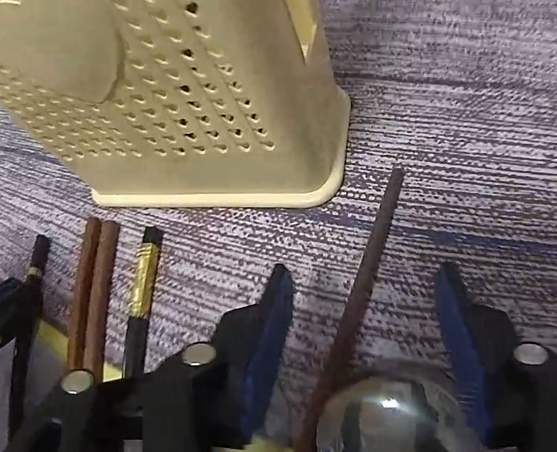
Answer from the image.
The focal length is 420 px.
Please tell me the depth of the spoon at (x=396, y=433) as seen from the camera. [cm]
approximately 10.8 centimeters

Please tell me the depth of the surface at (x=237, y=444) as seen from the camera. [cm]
approximately 7.6 centimeters

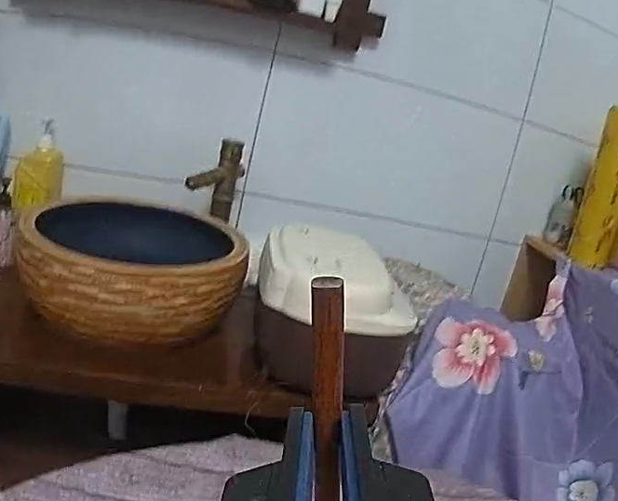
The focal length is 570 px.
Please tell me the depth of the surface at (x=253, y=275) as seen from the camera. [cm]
approximately 117.6 centimeters

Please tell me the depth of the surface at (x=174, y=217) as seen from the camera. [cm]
approximately 103.9 centimeters

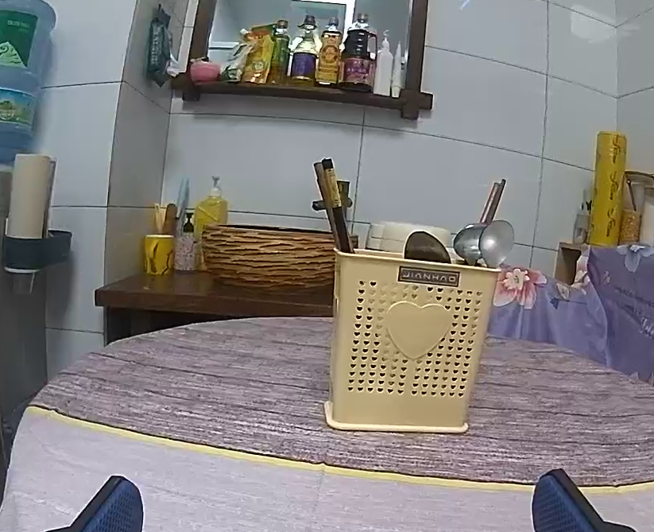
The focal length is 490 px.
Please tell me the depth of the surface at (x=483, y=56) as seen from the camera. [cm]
approximately 142.8 centimeters

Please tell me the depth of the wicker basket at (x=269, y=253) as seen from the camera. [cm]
approximately 103.5 centimeters

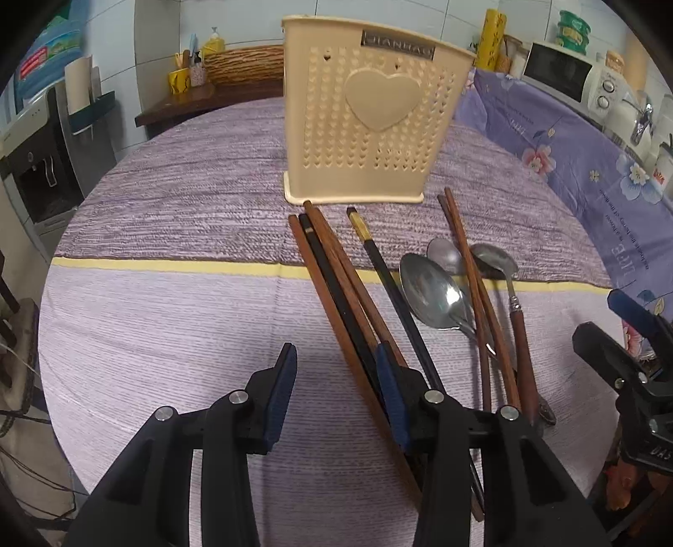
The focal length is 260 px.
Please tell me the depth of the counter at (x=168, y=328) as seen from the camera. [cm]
approximately 13.1 centimeters

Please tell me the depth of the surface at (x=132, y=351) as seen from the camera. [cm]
approximately 11.8 centimeters

